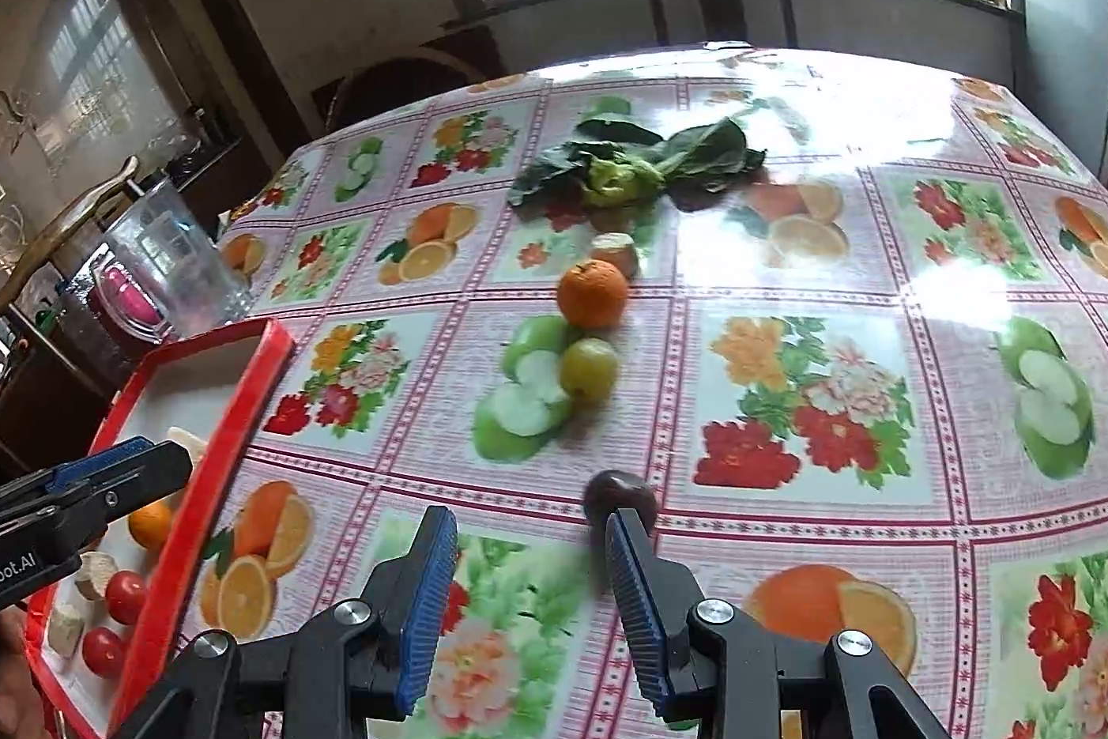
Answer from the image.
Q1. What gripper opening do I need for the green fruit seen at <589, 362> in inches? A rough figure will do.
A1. 1 inch.

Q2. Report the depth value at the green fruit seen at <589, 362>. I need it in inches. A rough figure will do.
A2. 8 inches.

